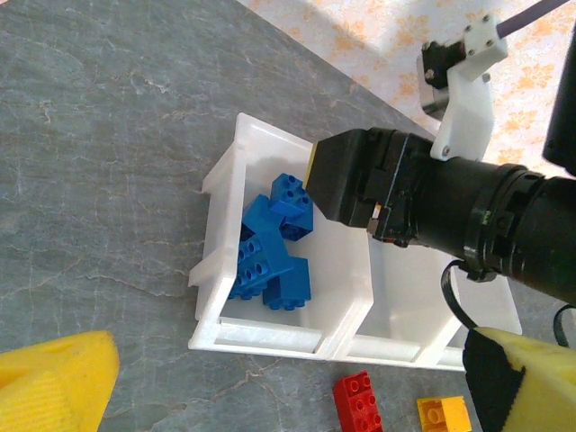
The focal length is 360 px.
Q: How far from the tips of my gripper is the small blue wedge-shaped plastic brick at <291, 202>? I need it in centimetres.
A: 23.0
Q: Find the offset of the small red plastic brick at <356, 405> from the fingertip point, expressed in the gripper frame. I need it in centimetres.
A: right: 6.2 / down: 21.5 / forward: 14.0
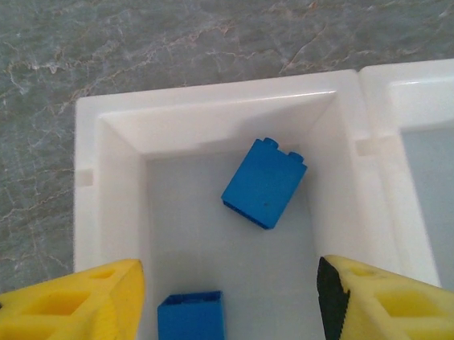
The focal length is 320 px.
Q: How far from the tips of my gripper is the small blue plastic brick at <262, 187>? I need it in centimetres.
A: 7.7
